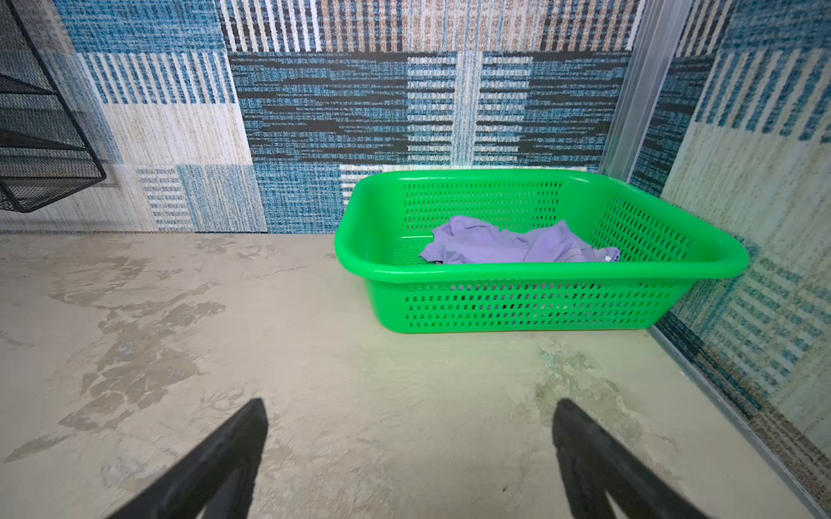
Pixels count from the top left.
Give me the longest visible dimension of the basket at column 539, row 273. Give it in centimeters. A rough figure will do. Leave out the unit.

35

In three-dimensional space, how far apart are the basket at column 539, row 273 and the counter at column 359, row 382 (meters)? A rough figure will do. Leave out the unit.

0.17

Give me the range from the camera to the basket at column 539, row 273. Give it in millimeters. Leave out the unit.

227

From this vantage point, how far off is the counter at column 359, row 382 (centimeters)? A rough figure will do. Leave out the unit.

26

